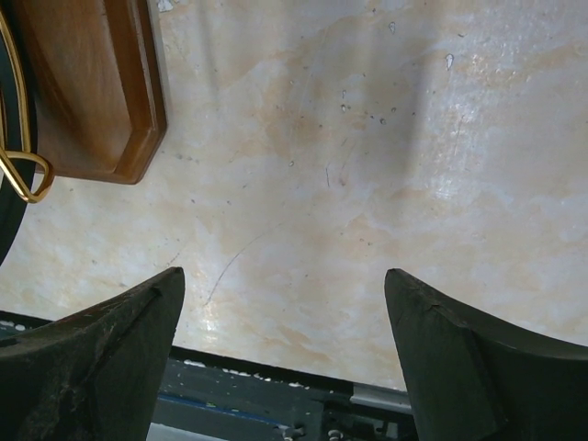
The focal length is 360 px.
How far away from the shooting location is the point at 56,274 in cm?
30.4

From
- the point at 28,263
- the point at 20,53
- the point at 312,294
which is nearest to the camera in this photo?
the point at 20,53

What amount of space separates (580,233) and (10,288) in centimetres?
44.3

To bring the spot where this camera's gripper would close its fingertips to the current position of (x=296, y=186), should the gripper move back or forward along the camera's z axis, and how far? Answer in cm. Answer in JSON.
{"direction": "forward", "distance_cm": 6.3}

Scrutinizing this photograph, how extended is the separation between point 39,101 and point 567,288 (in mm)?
321

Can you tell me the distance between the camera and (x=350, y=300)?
0.25 metres

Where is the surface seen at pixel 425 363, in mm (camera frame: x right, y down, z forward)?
(39, 42, 107)

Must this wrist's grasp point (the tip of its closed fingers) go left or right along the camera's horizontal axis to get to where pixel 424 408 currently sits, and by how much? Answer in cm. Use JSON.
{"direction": "right", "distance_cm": 4.3}

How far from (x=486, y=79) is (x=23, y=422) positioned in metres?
0.20

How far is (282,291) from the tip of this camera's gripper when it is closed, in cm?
11.3

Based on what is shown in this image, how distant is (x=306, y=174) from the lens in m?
0.21

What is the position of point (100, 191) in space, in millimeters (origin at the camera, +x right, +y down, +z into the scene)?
(-133, -22, 246)

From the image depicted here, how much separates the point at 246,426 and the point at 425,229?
10.88 inches

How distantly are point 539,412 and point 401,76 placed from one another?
150 mm

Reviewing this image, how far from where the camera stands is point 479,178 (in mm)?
187

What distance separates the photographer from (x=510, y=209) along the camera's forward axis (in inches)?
7.56

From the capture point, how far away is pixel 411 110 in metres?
0.18

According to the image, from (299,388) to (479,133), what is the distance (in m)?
0.25

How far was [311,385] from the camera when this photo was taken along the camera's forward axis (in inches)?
12.16

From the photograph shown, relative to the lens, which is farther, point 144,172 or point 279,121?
point 144,172

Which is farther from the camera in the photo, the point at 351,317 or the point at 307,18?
the point at 351,317

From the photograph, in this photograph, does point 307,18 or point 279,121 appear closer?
point 307,18

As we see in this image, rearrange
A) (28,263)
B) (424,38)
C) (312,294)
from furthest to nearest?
(28,263), (312,294), (424,38)

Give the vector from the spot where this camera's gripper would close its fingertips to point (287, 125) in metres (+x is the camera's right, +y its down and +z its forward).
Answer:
(0.000, -0.073, 0.045)

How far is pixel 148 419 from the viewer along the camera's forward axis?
0.369 feet

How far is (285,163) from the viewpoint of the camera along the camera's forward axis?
20.6cm

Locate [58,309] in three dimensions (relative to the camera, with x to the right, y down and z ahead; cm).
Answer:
(-21.9, 8.0, 33.1)
